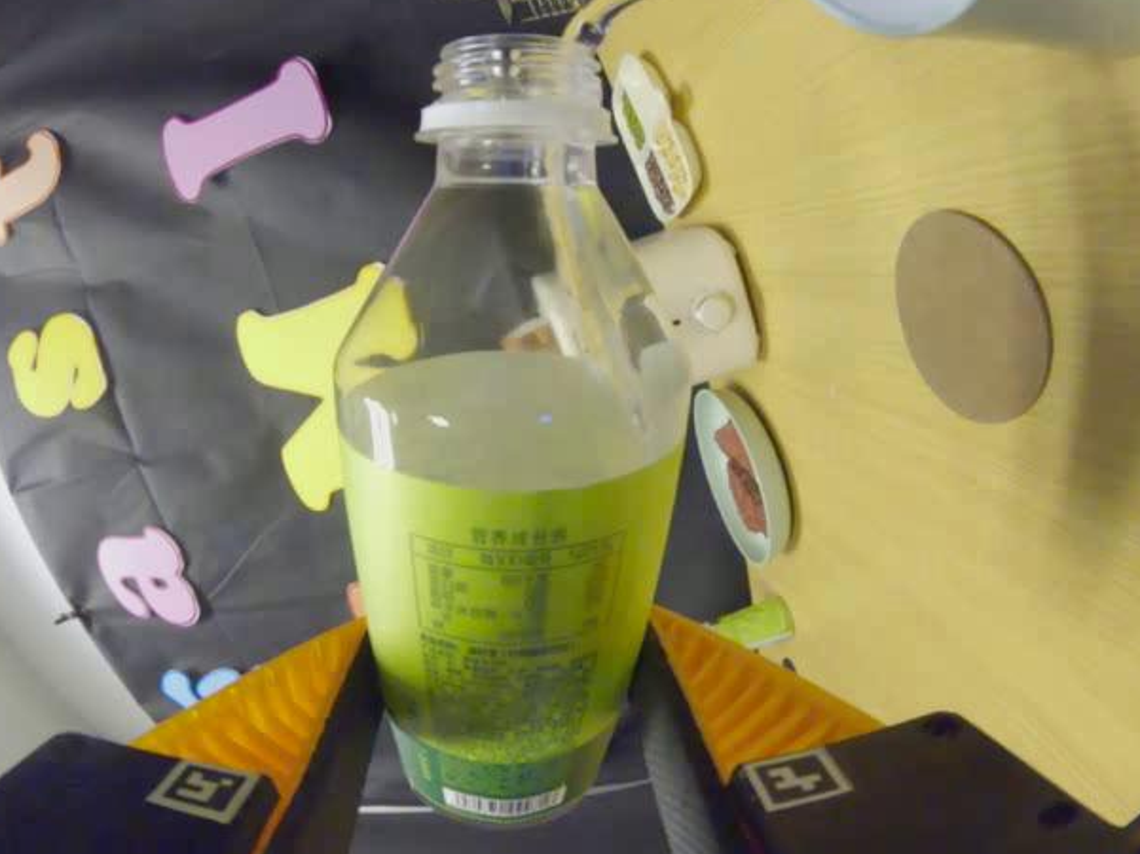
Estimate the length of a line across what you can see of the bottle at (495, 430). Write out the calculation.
True size ≈ 5.4 cm
Endpoints: (342, 448), (686, 409)
Size in pixels = √((686 - 342)² + (448 - 409)²) = 346 px
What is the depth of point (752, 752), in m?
0.07
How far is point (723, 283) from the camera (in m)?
0.51
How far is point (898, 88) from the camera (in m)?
0.22
